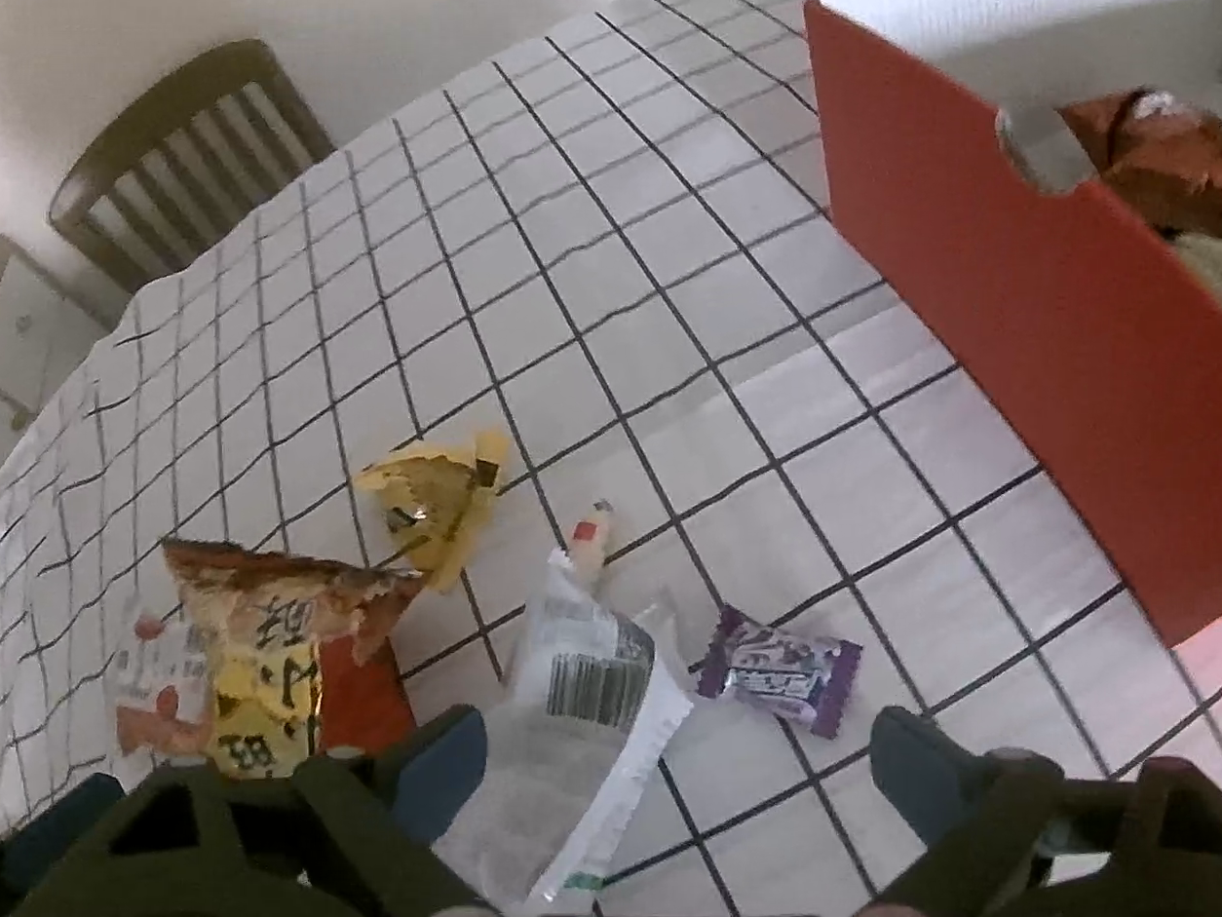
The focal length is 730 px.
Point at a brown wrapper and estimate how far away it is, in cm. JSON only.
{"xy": [1170, 159], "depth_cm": 18.2}
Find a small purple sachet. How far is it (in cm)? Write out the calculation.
Location: (796, 677)
Edges: (709, 649), (847, 692)
Size in the image = sqrt((847 - 709)^2 + (692 - 649)^2) = 145 px
Real size: about 4.3 cm
Distance from the camera = focal length * real size / size in the image = 730 * 4.3 / 145 = 21.6 cm
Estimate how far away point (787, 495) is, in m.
0.23
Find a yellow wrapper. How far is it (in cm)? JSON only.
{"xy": [434, 493], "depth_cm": 23.8}
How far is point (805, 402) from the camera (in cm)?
24.4
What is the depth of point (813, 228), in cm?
27.3
